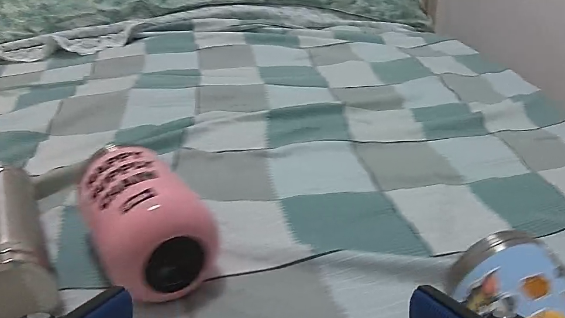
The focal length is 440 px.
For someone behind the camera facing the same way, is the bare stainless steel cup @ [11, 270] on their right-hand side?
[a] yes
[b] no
b
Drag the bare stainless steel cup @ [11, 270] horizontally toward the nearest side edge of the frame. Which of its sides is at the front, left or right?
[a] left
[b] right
a
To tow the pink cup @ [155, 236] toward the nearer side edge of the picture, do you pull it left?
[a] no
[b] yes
b
